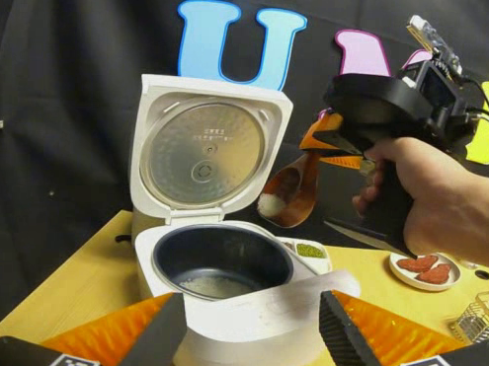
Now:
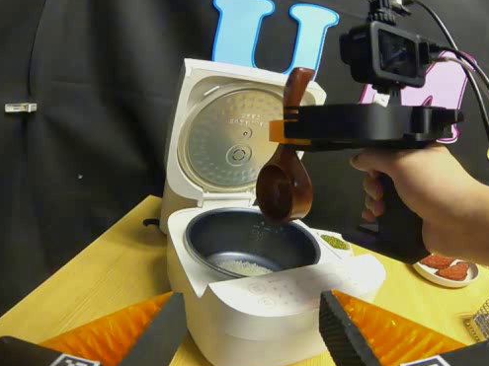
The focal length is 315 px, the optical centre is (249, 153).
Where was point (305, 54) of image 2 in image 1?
[273, 61]
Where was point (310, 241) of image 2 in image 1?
[283, 257]
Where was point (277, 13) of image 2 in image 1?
[243, 19]
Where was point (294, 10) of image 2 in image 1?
[261, 15]
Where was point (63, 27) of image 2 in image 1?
[28, 40]
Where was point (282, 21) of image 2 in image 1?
[248, 27]
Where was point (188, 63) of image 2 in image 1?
[145, 80]
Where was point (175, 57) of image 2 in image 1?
[138, 70]
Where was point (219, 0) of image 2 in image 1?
[184, 8]
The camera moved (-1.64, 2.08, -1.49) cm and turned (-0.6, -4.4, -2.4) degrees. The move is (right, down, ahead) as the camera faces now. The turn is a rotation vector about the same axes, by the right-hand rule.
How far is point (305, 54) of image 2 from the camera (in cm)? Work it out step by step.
Match in image 1: (273, 61)
Lens distortion: too large to triangulate
Depth ≈ 77.2 cm
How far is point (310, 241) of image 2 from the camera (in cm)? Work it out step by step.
Match in image 1: (283, 257)
Lens distortion: too large to triangulate
Depth ≈ 48.6 cm
